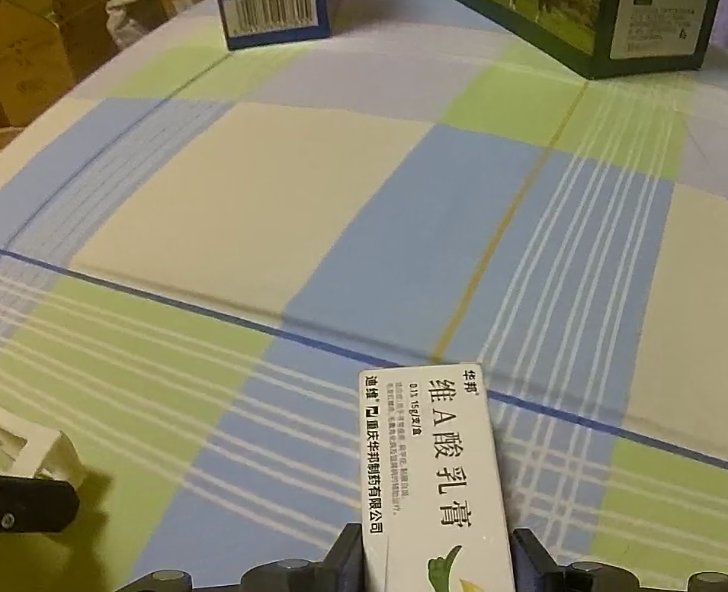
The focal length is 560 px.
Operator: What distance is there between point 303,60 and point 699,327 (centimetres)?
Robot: Somewhere around 34.9 centimetres.
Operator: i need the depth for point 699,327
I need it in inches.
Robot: Its depth is about 8.6 inches.
